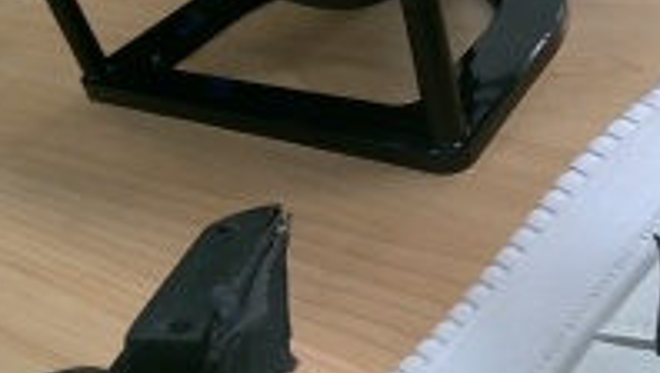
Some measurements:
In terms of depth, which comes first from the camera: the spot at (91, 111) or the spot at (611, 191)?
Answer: spot at (611, 191)
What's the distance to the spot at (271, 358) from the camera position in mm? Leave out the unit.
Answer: 92
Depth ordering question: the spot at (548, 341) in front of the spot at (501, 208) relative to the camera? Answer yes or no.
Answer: yes
